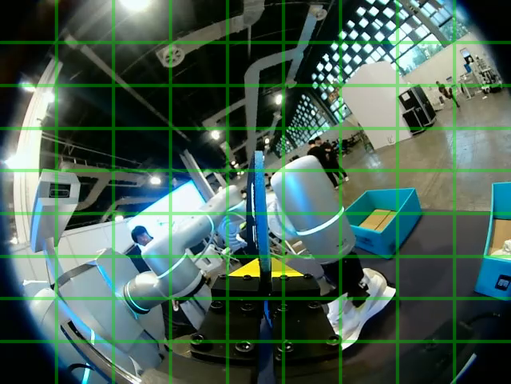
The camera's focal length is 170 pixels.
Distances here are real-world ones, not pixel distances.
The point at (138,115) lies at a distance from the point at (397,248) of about 5.65 meters.
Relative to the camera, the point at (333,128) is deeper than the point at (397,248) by 6.01 meters.
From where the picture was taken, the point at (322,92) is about 5.99 meters away.
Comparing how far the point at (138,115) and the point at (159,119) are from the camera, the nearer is the point at (138,115).
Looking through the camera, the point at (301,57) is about 4.44 meters away.
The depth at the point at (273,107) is 6.60 meters.
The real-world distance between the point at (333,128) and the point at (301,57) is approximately 3.36 meters.
